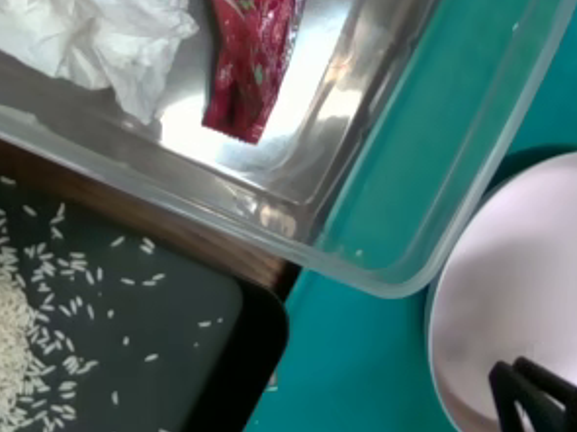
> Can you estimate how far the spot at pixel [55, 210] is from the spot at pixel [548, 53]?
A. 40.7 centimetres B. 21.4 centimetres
B
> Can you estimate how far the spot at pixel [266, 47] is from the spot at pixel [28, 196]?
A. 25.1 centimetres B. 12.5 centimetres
B
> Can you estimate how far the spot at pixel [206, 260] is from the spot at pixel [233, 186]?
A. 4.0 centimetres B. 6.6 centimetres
A
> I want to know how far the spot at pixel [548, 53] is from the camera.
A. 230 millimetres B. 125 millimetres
A
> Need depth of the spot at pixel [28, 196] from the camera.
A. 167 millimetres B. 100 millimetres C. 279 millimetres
C
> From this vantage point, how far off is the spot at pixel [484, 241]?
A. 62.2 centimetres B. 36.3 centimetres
B
